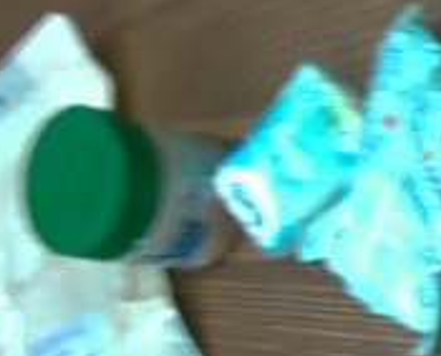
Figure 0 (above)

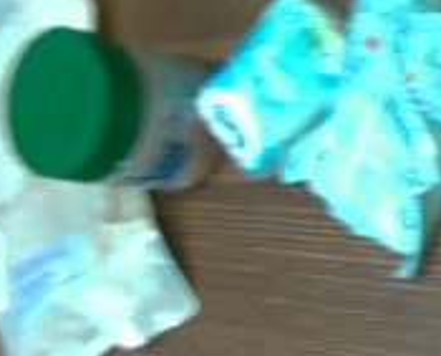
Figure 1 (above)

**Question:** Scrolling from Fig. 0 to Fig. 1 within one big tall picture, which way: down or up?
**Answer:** down

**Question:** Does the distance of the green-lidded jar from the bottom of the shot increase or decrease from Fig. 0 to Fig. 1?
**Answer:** increase

